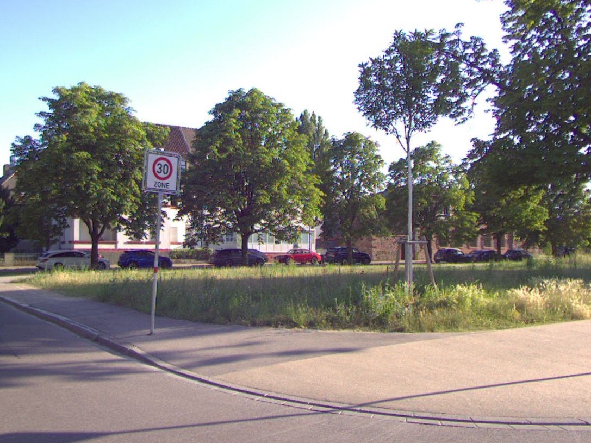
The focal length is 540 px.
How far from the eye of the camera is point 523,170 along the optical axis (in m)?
19.7

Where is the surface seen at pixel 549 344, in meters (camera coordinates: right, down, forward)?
(3.65, 1.73, 8.31)

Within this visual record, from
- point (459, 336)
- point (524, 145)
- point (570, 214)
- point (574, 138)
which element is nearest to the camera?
point (459, 336)

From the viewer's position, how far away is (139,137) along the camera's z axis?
34.0m

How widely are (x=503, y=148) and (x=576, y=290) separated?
18.7 ft

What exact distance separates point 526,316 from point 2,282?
17.2 metres

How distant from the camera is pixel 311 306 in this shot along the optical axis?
419 inches

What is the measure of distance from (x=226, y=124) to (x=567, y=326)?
28.1 meters

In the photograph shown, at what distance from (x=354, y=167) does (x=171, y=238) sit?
19.3 metres

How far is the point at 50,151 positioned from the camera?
28.2 metres

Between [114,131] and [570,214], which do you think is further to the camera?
[570,214]

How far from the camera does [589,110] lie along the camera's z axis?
760 inches

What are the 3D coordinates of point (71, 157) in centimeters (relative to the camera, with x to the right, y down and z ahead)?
(-1235, -344, 2835)

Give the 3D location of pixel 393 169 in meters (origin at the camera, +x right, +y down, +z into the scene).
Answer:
(8.59, -4.46, 49.97)

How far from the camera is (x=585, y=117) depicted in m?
19.3

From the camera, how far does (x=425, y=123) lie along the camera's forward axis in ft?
39.5

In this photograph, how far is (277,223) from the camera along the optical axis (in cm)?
4213

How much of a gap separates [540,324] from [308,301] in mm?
4142

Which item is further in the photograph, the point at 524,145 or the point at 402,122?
the point at 524,145

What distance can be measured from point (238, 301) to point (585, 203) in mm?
61856

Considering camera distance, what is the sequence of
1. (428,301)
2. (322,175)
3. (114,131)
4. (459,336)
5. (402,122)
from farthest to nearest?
(322,175)
(114,131)
(402,122)
(428,301)
(459,336)

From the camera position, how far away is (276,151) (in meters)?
38.2

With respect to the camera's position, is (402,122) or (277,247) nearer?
(402,122)
